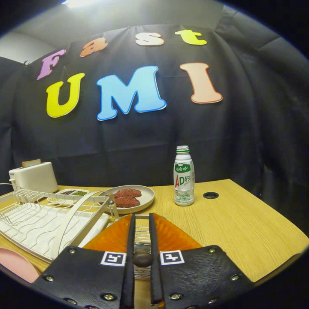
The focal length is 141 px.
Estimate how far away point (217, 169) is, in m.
0.588
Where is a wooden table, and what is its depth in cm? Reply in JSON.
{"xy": [250, 223], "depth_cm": 20.8}
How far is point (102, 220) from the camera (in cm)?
32.7
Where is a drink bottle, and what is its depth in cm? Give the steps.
Position in the image: (183, 176)
Edges: (173, 175), (194, 175)
Size in the image = 194 − 173 = 21 px
Real size ≈ 6.0 cm
Depth = focal length × real size ÷ size in the image = 141 × 6.0 ÷ 21 = 40.3 cm
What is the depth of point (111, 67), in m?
0.609
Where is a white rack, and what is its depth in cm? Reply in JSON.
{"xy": [36, 216], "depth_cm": 30.9}
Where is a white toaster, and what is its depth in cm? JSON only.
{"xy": [34, 177], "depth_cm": 46.5}
